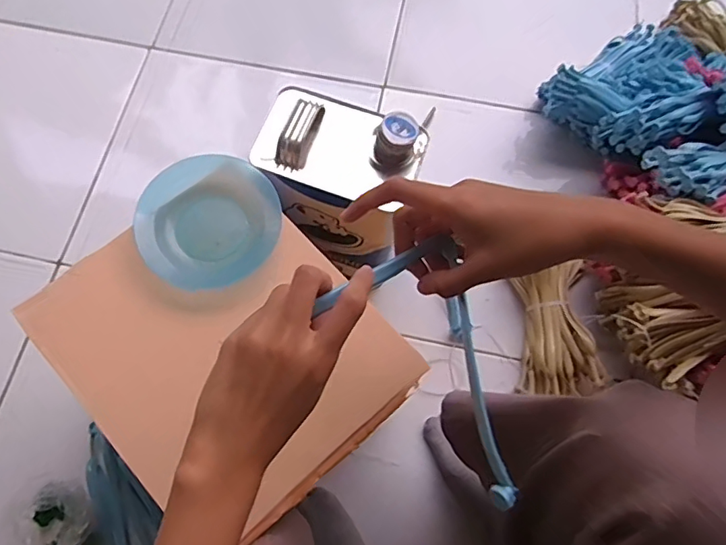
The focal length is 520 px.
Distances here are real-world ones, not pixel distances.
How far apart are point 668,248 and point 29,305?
0.480 m

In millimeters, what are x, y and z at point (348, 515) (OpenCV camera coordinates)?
(-18, 284, 607)

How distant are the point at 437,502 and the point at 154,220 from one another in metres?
0.456

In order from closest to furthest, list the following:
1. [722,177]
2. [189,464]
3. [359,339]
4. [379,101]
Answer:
[189,464], [359,339], [722,177], [379,101]

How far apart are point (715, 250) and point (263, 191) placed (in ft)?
1.126

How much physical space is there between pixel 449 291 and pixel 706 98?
0.571 m

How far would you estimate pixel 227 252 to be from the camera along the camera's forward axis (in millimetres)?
471

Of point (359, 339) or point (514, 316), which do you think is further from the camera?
point (514, 316)

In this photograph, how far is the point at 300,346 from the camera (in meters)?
0.283

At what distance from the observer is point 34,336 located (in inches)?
17.03

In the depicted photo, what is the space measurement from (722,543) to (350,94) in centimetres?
74.1

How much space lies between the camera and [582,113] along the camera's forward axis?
733 mm

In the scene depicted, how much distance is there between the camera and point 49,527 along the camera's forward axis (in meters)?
0.582

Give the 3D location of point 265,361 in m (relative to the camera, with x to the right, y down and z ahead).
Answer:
(-0.054, 0.049, 0.282)

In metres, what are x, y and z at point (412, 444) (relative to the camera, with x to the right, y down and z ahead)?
(0.060, 0.213, 0.651)

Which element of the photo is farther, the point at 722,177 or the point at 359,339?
the point at 722,177

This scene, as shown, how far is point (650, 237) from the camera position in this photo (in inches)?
11.55

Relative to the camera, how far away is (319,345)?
28.6cm

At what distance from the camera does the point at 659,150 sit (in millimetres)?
658

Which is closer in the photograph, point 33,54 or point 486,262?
point 486,262

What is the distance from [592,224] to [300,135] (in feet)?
1.016

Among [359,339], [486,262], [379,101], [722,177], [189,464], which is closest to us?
[189,464]

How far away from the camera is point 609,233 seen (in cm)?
29.5
